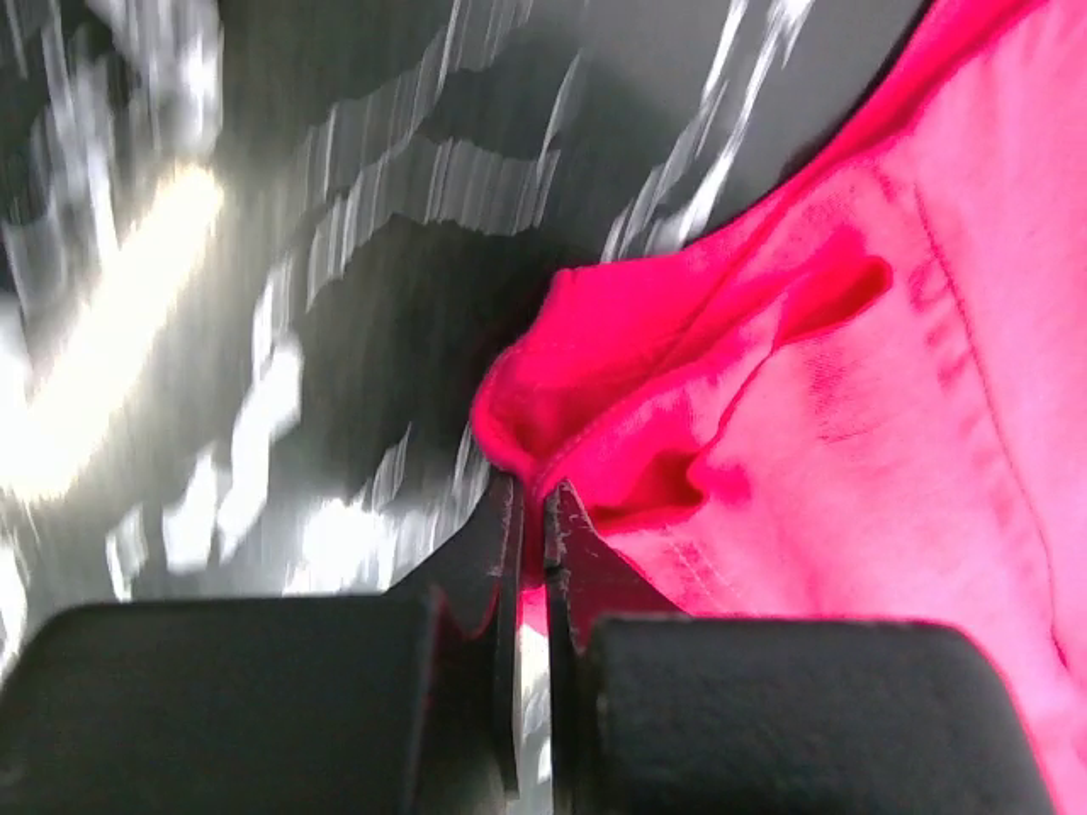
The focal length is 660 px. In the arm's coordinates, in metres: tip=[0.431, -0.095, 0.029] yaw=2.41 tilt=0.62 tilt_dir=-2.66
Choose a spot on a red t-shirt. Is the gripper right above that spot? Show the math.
Red t-shirt: pixel (884, 425)
Going straight down, the gripper lands at: (522, 473)
Error right in the image ≈ 0.099 m
Error up in the image ≈ 0.008 m
Image right, in the arm's axes = (cos(yaw), sin(yaw)) = (cos(2.41), sin(2.41)) = (-0.744, 0.668)
Image up, in the arm's axes = (-sin(yaw), cos(yaw)) = (-0.668, -0.744)
Move = error right · image right + error up · image up = 0.099 · (-0.744, 0.668) + 0.008 · (-0.668, -0.744) = (-0.079, 0.060) m
Goal = tip + move = (0.431, -0.095) + (-0.079, 0.060) = (0.352, -0.035) m
Length of the move = √((-0.079)² + 0.060²) = 0.099 m
Lined up (within 0.02 m)? 0.099 ≥ 0.02, so no
